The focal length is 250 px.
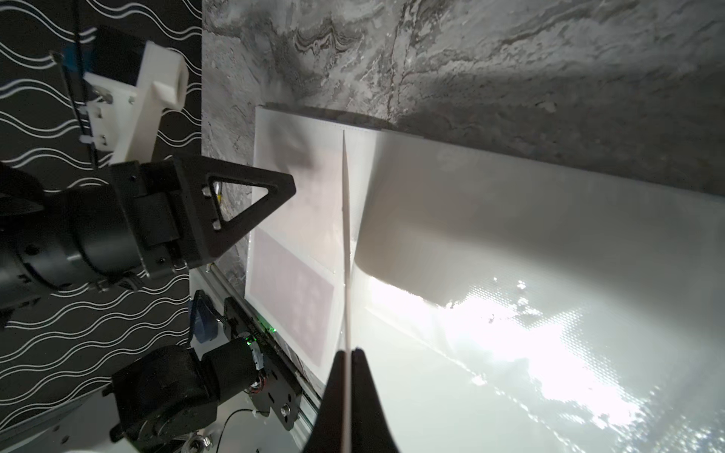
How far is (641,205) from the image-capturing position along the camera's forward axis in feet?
0.325

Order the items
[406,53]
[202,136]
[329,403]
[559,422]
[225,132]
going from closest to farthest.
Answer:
[329,403]
[559,422]
[406,53]
[225,132]
[202,136]

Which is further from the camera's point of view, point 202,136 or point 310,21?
point 202,136

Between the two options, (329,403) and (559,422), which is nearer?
(329,403)

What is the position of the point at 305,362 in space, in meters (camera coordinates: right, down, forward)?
(-0.050, 0.141, 0.273)

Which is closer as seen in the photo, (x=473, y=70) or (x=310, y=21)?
(x=473, y=70)

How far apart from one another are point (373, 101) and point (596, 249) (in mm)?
156

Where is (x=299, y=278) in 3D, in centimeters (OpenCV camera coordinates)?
(-5.4, 5.5, 26.5)

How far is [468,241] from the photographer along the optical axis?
141mm

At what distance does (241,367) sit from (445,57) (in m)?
0.382

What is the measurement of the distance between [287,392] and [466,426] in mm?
229

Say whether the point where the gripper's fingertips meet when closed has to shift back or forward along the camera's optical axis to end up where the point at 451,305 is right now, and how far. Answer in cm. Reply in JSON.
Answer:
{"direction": "forward", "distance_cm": 5.8}

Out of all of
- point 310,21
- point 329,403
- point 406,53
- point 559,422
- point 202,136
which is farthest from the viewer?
point 202,136

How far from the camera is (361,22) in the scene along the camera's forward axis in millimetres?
191

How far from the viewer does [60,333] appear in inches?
17.03

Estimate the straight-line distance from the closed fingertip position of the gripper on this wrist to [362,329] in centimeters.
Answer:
10.9

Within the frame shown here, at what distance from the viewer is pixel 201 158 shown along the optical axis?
0.517ft

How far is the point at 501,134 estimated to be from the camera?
139 mm

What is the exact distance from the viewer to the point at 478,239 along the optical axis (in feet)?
0.452

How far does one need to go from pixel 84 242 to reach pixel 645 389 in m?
0.288

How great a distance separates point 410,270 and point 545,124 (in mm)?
103

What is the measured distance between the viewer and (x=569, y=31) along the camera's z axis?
0.382 feet

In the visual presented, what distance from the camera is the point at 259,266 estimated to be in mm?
321

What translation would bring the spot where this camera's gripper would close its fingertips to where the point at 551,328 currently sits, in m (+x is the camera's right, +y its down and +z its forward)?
(0.097, -0.002, 0.028)

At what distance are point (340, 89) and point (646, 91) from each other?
7.04 inches

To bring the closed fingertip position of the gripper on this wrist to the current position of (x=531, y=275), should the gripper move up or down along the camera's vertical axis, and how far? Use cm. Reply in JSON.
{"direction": "up", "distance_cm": 2.6}

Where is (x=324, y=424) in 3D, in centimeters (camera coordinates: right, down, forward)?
(-0.6, 4.7, 6.2)
